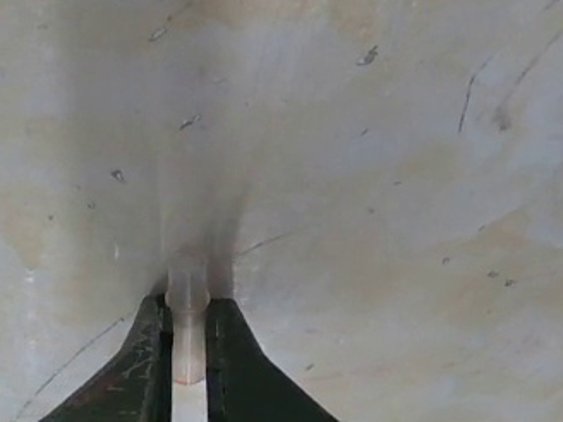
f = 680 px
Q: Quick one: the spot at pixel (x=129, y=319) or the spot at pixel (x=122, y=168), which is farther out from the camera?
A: the spot at pixel (x=129, y=319)
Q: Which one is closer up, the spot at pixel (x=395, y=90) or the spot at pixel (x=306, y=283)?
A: the spot at pixel (x=395, y=90)
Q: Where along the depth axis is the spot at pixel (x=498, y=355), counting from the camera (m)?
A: 0.173m
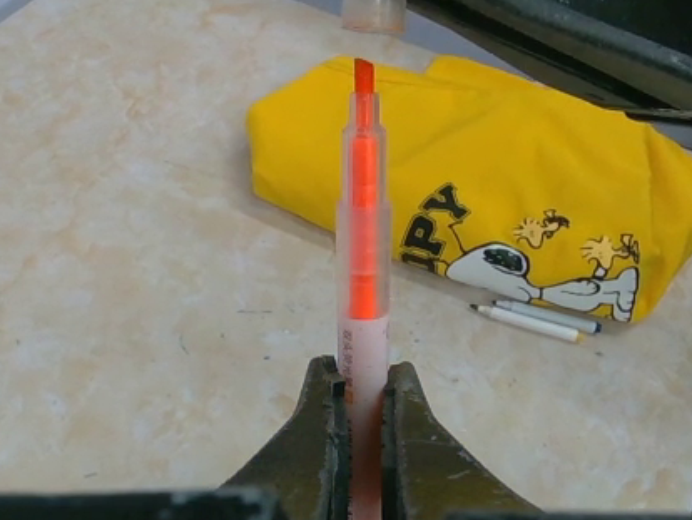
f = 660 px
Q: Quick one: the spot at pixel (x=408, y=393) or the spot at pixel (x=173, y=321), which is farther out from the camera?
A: the spot at pixel (x=173, y=321)
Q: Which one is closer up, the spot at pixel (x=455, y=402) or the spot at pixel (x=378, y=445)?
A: the spot at pixel (x=378, y=445)
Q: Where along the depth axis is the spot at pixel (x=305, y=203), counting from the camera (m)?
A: 0.507m
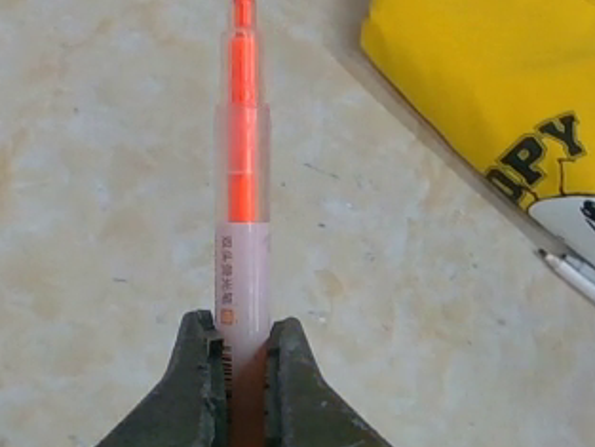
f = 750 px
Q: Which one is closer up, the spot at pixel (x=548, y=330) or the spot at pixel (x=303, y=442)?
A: the spot at pixel (x=303, y=442)
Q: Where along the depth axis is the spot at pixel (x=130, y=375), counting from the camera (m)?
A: 0.389m
